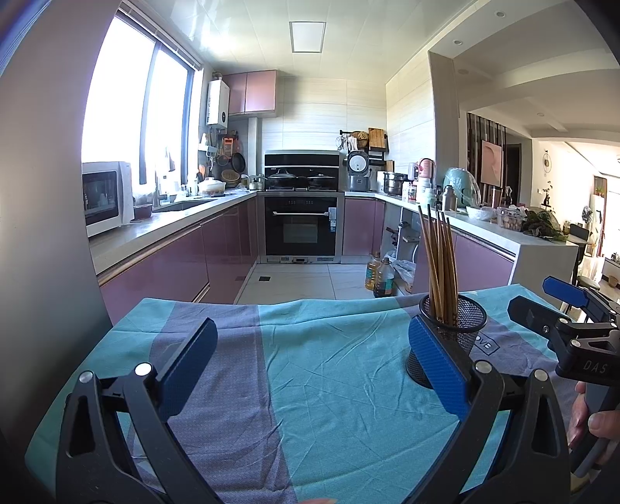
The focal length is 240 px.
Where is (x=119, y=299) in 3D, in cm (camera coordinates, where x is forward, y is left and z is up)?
(43.6, 47.1, -11.8)

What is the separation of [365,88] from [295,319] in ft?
9.876

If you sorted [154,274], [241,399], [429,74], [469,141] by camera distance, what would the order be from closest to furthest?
[241,399] < [154,274] < [429,74] < [469,141]

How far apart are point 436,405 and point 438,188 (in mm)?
1771

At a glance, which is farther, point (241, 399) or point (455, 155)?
point (455, 155)

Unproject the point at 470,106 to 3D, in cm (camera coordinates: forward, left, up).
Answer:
(220.2, -209.0, 191.4)

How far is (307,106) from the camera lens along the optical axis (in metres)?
2.476

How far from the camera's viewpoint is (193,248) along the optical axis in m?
0.959

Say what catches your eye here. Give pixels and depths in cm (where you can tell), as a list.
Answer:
- chopsticks (440, 264): 28.3 cm
- holder (460, 325)
- oven (302, 225): 240.0 cm

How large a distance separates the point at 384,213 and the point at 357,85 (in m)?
1.695

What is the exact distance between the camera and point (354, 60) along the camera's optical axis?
6.055ft

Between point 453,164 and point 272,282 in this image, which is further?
point 272,282

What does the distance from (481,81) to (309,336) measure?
121.22 inches

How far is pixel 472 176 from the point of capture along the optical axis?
140.5 cm

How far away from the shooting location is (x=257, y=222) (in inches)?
93.19

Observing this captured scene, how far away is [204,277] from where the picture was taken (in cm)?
107.0

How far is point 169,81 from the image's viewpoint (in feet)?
4.495

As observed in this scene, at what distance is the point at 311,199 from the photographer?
2.320 meters
